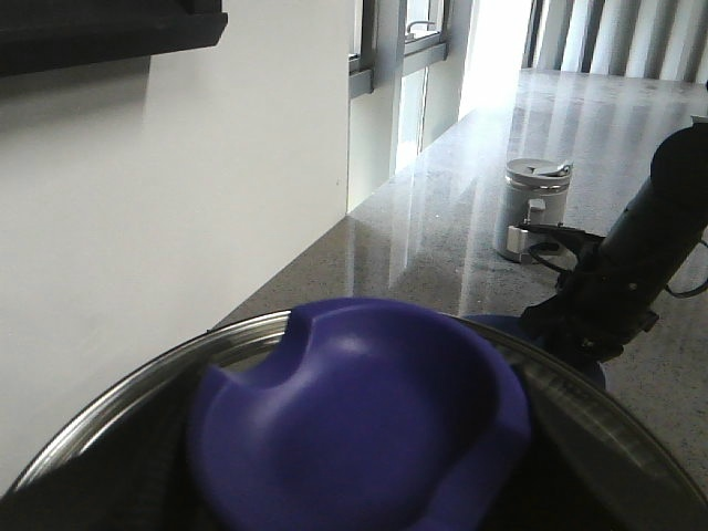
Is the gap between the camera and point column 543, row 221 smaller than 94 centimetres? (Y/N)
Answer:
Y
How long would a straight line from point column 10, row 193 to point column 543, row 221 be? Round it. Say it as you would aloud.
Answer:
Sixty centimetres
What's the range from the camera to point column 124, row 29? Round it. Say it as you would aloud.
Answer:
Thirty-three centimetres
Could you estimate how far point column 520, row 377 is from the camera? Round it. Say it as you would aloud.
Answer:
Eleven centimetres
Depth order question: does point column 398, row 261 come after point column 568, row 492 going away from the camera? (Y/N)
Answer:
Y
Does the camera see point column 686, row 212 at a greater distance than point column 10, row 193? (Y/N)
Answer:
Y
